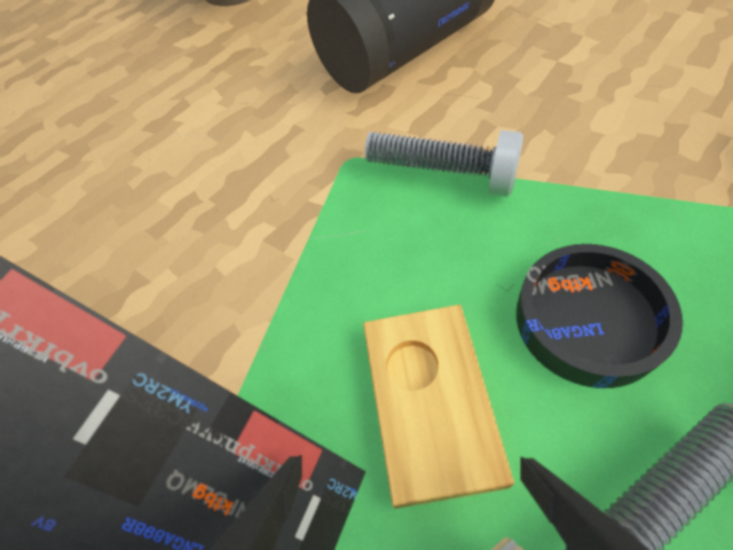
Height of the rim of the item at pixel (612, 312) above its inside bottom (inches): 0.4
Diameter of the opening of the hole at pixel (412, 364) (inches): 0.8
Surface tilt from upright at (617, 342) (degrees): 90
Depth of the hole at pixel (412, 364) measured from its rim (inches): 0.2
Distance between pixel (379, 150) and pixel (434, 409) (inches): 5.1
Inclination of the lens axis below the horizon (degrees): 57
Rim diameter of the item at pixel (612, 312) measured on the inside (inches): 1.9
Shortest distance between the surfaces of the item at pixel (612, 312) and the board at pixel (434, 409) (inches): 0.9
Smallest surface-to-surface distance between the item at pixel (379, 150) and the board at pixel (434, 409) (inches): 2.5
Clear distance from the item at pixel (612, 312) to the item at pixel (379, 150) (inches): 1.5
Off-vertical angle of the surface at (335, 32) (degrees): 0
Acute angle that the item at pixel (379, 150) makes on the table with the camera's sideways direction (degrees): 17
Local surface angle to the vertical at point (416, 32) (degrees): 3
